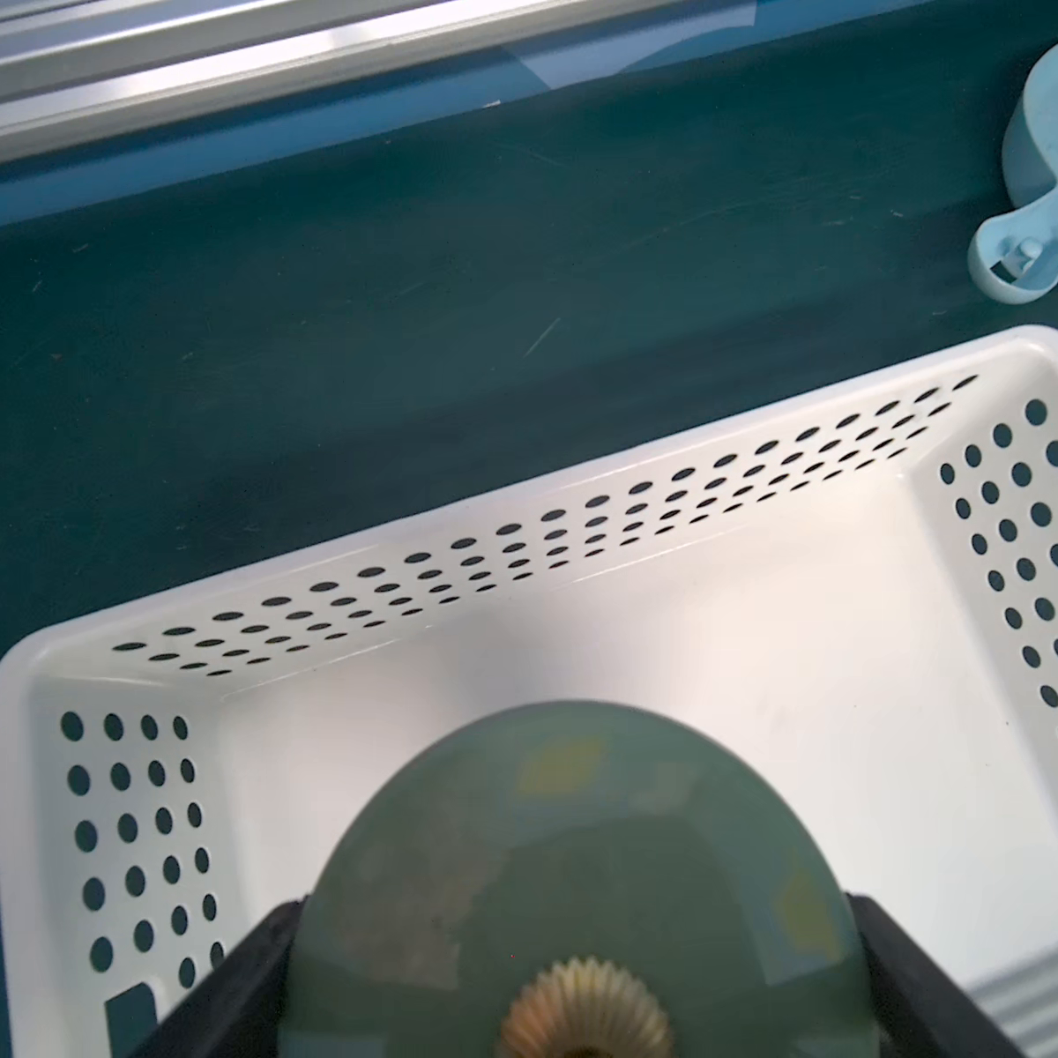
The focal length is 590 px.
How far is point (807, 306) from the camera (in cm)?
27.9
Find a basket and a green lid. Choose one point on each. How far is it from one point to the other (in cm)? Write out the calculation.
Basket: at (890, 578), depth ≈ 24.9 cm
Green lid: at (573, 831), depth ≈ 7.2 cm
Gap across the image ≈ 13.1 cm
Depth gap = 24.9 − 7.2 = 17.7 cm
Distance = √(gap across the image² + depth gap²) = √(13.1² + 17.7²) = 22.0 cm
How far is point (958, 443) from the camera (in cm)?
23.1
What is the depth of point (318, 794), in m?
0.227
